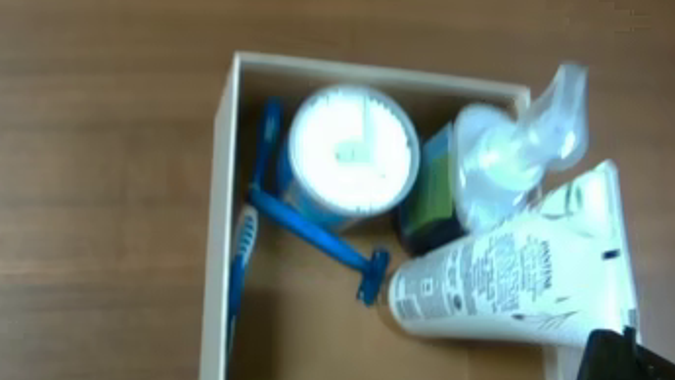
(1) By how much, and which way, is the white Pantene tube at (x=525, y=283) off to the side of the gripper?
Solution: right: 112 millimeters
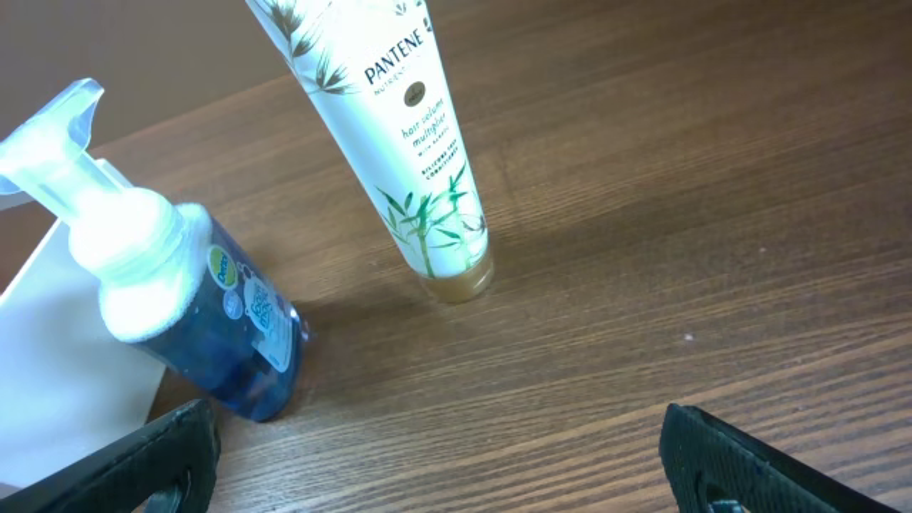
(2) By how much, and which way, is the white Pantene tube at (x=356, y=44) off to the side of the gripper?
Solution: left: 32 millimeters
